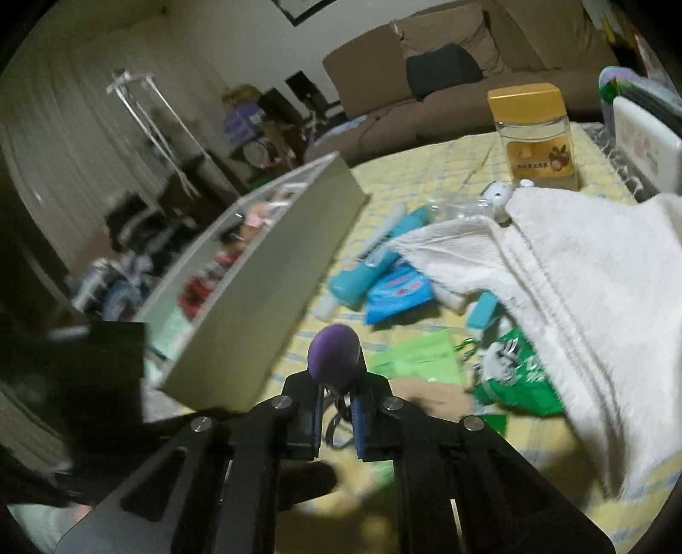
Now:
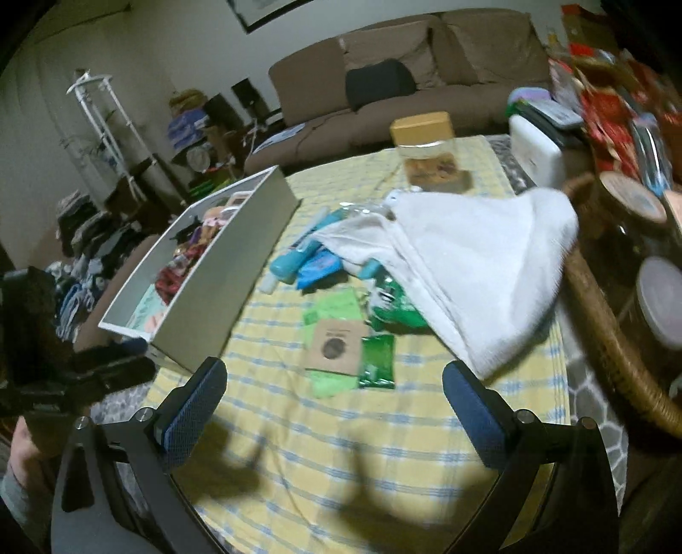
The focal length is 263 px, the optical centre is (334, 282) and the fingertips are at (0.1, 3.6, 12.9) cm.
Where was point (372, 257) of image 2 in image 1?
[483, 287]
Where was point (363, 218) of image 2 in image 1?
[463, 222]
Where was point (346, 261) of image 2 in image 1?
[439, 286]
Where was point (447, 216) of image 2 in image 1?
[584, 227]
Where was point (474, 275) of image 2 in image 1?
[627, 329]
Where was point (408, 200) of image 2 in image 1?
[527, 197]
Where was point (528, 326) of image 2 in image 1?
out of view
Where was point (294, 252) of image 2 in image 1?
[362, 266]
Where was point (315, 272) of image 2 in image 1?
[393, 299]
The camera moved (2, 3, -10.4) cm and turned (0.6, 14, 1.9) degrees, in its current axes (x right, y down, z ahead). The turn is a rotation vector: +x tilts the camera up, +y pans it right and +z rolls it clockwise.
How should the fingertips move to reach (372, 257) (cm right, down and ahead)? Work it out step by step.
Same point in image 1: (483, 287)
Lens distortion: too large to triangulate
Estimated depth ≈ 28.7 cm
Right of the camera = (x − centre x) × depth / focal length = (372 − 334) × 28.7 / 263 = 4.1 cm
Down from the camera = (y − centre y) × depth / focal length = (257 − 282) × 28.7 / 263 = -2.7 cm
From the fingertips = (right, down, depth) − fingertips = (4.1, -2.7, 28.7) − (0.1, 3.6, 12.9) = (4.0, -6.3, 15.8) cm
Would the fingertips close on that exact spot? no
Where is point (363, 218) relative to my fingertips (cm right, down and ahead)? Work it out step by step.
Same point in image 1: (463, 222)
Lens distortion: too large to triangulate
Estimated depth ≈ 32.2 cm
Right of the camera ≈ 3.6 cm
Down from the camera ≈ -8.1 cm
From the fingertips = (right, down, depth) − fingertips = (3.6, -8.1, 32.2) − (0.1, 3.6, 12.9) = (3.5, -11.7, 19.3) cm
Would the fingertips close on that exact spot? no
